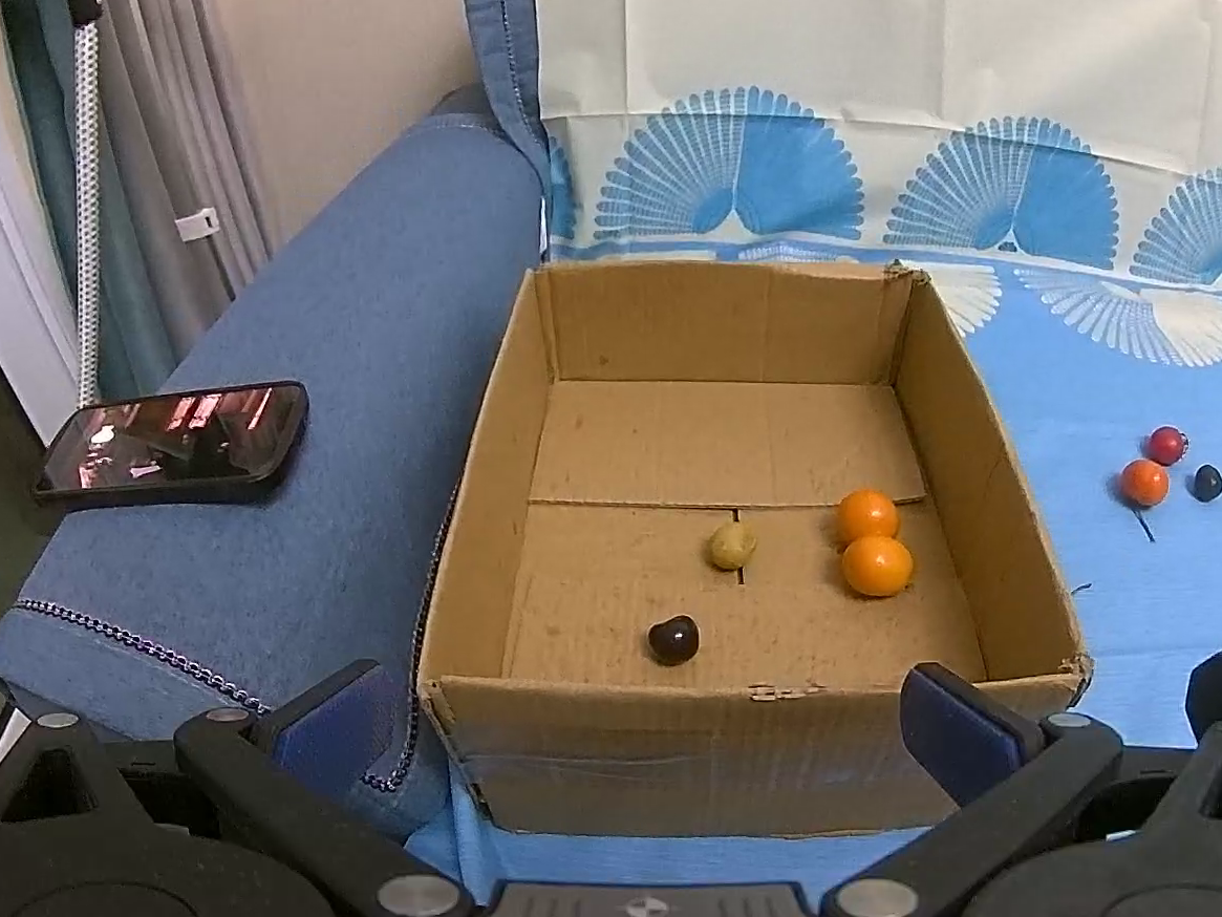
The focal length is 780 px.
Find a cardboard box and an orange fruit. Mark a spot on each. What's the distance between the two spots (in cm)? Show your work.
Cardboard box: at (654, 402), depth ≈ 58.2 cm
Orange fruit: at (875, 563), depth ≈ 43.0 cm
Gap in the image plane ≈ 16.4 cm
Depth gap = 58.2 - 43.0 = 15.2 cm
Distance = √(gap in the image plane² + depth gap²) = √(16.4² + 15.2²) = 22.4 cm
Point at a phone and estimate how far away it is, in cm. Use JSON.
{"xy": [193, 445], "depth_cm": 34.7}
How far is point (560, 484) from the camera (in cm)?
52.3
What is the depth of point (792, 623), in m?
0.439
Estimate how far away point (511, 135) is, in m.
0.720
